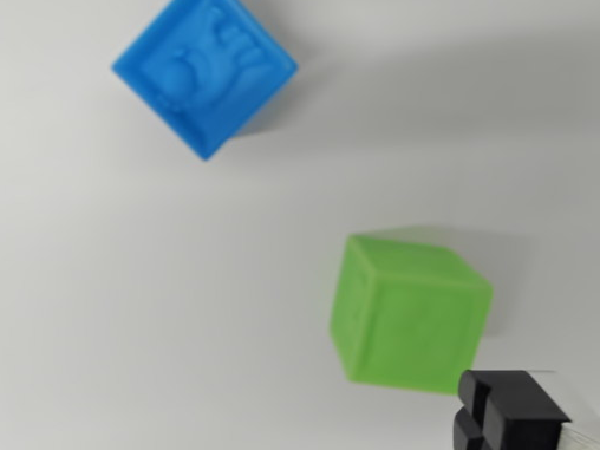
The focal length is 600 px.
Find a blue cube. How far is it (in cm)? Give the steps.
Position in the image: (206, 66)
Opposite edges: (159, 16), (255, 113)
Apparent size = sqrt((255 - 159)**2 + (113 - 16)**2) = 136 px
True size ~ 5.3 cm
Distance from the camera = focal length * true size / apparent size = 600 * 5.3 / 136 = 23.4 cm
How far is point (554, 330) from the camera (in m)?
0.322
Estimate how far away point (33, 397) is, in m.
0.332
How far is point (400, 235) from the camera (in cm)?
30.8
